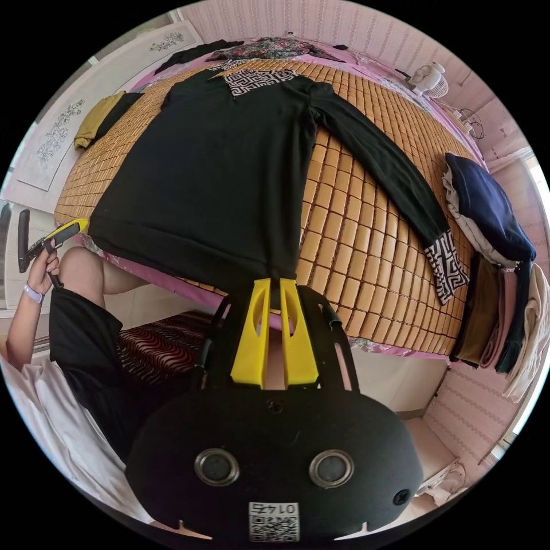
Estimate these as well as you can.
is the camera less than 100 mm away from the surface at 385,286
(yes/no)

no

Is the surface at 312,168 less than 100 mm away from where the picture was taken? (yes/no)

no

How far is the surface at 362,185 from where the picture was taken?

Judging by eye, the surface at 362,185 is 215 mm from the camera.

Let me know the depth of the surface at 352,263.

The distance from the camera to the surface at 352,263 comes out to 215 mm.

